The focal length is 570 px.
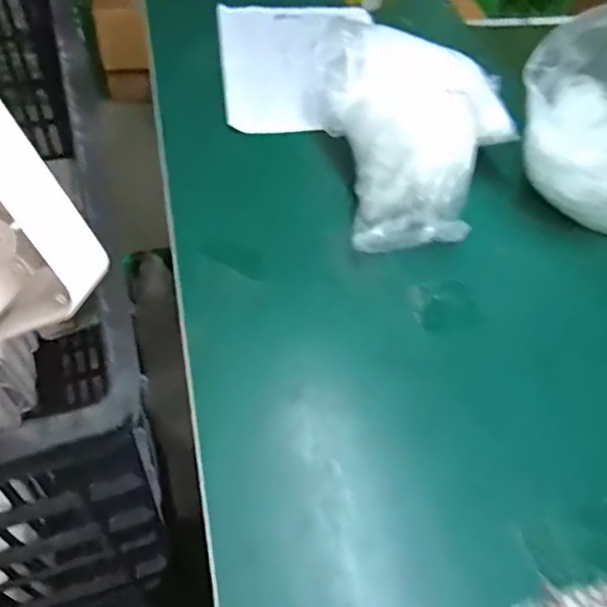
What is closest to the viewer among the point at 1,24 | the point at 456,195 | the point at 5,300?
the point at 5,300

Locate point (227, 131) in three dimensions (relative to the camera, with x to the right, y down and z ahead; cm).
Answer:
(-8.2, -18.5, 61.3)

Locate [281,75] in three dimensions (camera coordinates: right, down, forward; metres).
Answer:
(-0.026, -0.271, 0.680)

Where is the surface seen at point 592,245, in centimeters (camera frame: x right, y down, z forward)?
(29.1, -5.9, 57.5)

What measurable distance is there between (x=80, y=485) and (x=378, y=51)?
454 millimetres

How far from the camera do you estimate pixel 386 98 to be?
1.696ft

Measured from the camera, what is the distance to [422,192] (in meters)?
0.47

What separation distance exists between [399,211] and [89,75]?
160.2 centimetres

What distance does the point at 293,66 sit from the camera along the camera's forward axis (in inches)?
27.38

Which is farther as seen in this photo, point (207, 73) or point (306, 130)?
point (207, 73)

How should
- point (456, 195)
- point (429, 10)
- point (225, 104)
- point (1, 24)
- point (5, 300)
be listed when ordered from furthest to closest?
point (429, 10), point (1, 24), point (225, 104), point (456, 195), point (5, 300)

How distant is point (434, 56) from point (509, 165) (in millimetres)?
138

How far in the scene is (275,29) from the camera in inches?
29.95

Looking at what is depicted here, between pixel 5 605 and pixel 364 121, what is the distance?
0.52m

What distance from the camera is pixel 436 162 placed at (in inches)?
18.89

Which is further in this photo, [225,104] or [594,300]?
[225,104]

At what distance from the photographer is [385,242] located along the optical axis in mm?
480

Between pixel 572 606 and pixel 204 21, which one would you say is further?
pixel 204 21

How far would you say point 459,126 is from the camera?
0.49 m

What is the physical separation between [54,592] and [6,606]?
1.51 inches

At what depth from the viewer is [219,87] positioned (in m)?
0.68

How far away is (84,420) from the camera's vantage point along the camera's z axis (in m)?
0.30

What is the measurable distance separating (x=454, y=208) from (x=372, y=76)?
0.522 feet
